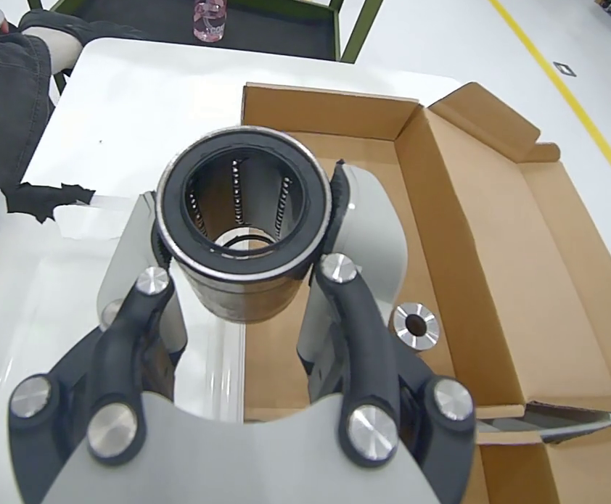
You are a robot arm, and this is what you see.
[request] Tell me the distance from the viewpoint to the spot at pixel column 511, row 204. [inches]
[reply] 17.0
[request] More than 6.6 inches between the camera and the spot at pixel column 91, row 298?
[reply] Yes.
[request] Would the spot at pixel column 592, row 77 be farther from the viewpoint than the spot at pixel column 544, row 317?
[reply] Yes.
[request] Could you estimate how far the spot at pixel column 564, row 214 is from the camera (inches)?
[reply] 19.1
